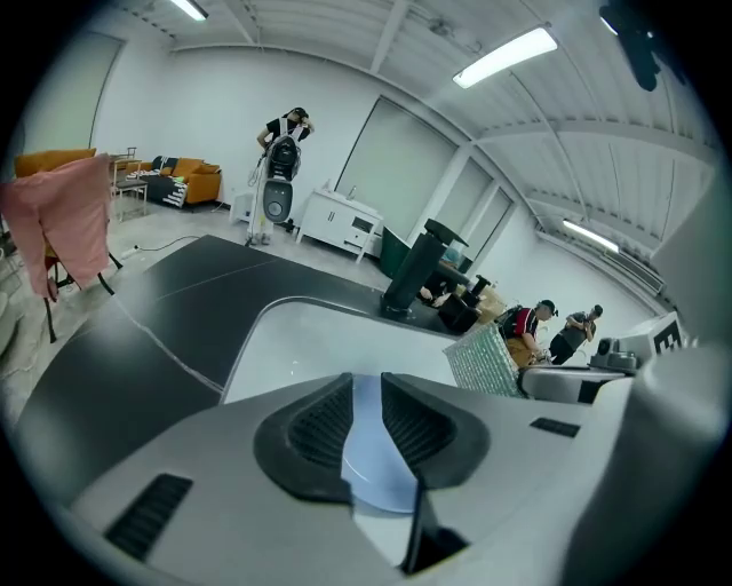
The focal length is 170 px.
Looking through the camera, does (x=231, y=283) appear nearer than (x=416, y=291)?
Yes

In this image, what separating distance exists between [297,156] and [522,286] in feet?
17.317

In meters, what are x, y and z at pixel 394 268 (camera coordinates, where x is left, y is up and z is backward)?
(-0.397, 0.335, -2.502)

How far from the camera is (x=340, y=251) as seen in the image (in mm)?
2612

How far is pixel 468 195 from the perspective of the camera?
2771 mm

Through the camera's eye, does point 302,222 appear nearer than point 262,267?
No

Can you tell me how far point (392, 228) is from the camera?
295.0 centimetres

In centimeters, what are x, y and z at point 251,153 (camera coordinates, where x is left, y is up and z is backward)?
(170.4, 202.4, -185.6)

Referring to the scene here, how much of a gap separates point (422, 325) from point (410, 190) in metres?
2.974

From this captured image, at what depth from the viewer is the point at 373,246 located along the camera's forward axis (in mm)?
2800

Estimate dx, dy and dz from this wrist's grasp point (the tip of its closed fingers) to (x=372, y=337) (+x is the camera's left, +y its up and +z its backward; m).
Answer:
(-0.001, -0.026, -0.184)

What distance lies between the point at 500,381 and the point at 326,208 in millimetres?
2374

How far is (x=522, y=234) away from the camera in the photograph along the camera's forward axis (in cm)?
318.0

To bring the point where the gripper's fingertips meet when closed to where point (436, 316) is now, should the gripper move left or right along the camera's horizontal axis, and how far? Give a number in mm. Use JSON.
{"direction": "right", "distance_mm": 159}

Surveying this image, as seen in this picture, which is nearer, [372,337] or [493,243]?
[372,337]

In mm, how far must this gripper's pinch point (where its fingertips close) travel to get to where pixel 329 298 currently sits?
186

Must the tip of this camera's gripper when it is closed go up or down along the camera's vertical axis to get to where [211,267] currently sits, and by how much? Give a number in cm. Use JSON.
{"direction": "up", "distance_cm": 9.0}

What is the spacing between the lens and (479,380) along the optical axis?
0.153m

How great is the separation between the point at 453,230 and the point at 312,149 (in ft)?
9.408

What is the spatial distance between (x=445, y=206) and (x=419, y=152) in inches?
41.83

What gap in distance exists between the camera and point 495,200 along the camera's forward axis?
113.91 inches

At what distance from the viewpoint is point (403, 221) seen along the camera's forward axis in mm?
2906

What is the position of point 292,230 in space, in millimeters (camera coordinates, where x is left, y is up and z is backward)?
(1162, 944, -2489)

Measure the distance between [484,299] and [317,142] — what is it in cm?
350.7

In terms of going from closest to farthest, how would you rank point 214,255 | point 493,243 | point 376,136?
point 214,255 < point 376,136 < point 493,243

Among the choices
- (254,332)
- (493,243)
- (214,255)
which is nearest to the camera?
(254,332)

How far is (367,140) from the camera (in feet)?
7.053
